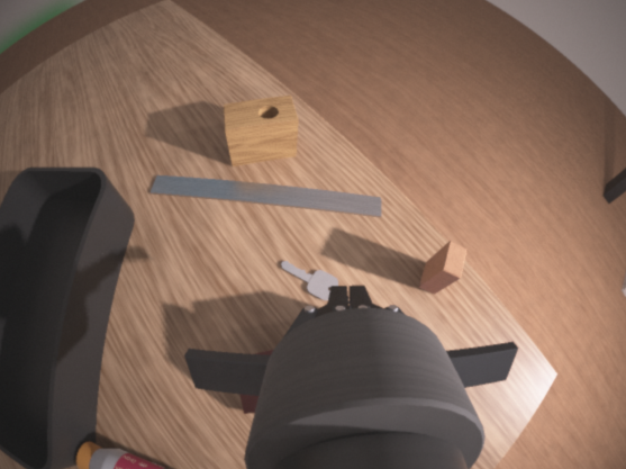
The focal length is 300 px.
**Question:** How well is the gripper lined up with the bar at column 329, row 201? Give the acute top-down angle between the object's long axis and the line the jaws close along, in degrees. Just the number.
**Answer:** 3

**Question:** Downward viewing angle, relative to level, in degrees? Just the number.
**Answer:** 64

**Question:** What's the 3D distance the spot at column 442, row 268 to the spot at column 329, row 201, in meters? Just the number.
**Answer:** 0.127

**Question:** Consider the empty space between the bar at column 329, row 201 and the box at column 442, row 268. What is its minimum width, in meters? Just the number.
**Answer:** 0.063

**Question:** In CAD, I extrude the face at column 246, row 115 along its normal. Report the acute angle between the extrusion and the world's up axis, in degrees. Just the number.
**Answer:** 0

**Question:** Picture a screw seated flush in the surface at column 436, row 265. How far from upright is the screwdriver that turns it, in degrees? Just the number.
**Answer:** 90

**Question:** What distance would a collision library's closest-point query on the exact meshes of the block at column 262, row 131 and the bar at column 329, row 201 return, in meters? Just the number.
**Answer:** 0.020

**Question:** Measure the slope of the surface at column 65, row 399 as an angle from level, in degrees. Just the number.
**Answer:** 90

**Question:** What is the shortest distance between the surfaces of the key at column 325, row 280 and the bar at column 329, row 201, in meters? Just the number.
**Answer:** 0.056

